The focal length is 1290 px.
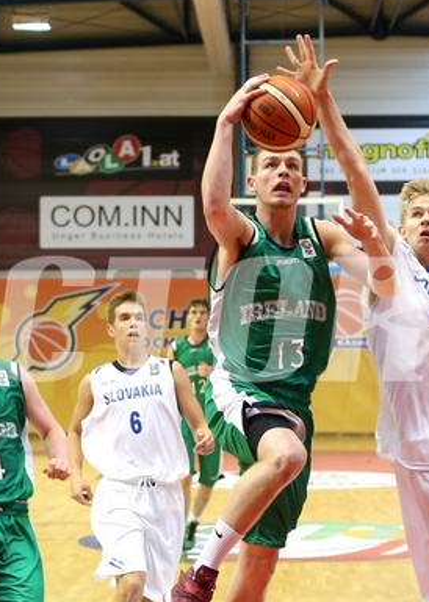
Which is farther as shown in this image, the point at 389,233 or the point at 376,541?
the point at 376,541

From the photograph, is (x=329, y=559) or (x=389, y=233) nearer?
(x=389, y=233)

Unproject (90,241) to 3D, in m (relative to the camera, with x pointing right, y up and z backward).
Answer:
(-2.48, 1.18, -25.83)

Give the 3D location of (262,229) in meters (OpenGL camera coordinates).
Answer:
(0.20, 0.30, -5.29)

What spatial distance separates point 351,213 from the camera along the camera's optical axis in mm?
4764

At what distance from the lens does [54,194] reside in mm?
25910

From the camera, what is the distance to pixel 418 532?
16.8 ft

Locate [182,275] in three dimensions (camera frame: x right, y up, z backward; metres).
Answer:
(-0.52, 0.41, -21.16)

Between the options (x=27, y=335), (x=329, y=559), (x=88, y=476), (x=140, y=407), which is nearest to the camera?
(x=140, y=407)

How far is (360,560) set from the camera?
420 inches

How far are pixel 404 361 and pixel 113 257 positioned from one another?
2064 cm

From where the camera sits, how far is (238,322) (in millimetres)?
5253

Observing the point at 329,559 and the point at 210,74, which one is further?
the point at 210,74

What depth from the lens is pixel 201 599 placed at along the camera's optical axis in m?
4.97

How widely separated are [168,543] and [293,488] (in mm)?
1640

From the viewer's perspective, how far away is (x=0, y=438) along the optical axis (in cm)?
561

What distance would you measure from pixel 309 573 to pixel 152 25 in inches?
704

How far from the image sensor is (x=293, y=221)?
5.39m

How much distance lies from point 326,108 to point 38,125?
2157 cm

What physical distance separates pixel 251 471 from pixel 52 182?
2149cm

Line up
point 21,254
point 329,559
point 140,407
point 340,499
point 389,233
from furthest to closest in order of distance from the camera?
point 21,254, point 340,499, point 329,559, point 140,407, point 389,233

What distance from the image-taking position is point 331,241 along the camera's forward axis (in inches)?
214

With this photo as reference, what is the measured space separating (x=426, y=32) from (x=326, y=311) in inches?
843
